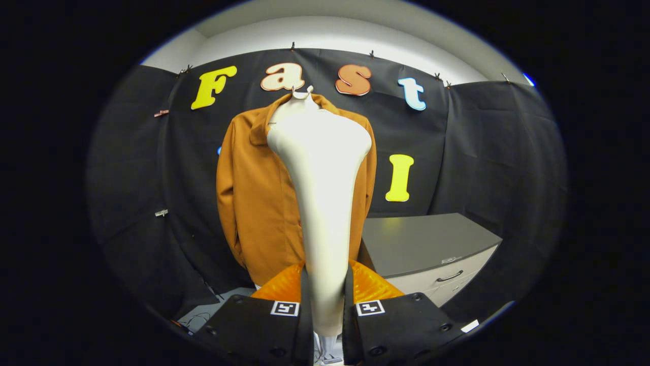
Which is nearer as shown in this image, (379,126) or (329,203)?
(329,203)

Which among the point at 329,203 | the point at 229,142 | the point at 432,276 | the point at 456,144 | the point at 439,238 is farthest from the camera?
the point at 456,144

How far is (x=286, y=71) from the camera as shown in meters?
0.662

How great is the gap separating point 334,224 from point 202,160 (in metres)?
0.907

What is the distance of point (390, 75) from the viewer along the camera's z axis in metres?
0.730

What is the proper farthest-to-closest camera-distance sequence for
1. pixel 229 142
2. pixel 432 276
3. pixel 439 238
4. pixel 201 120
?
pixel 201 120, pixel 439 238, pixel 229 142, pixel 432 276

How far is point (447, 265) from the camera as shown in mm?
298

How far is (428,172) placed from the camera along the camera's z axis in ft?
3.058

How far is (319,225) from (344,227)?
0.018 m

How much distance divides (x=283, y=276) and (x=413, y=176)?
1004 millimetres

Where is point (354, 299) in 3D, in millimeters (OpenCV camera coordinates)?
(15, 73, 76)

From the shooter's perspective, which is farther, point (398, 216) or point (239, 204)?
point (398, 216)

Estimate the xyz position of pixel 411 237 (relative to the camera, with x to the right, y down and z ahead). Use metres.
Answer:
(0.249, 0.162, 0.436)

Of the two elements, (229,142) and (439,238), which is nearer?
(229,142)

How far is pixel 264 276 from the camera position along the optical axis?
0.433m

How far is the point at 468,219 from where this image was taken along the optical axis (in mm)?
510

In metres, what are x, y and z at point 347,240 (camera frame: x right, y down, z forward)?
(0.013, 0.041, 0.113)

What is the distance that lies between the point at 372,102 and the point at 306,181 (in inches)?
35.54

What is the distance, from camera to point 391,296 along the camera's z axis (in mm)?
75

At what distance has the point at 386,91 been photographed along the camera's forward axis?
2.482 ft

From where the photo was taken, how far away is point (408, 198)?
3.150 feet

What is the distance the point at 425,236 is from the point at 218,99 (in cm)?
117.9

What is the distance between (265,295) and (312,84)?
37.61 inches
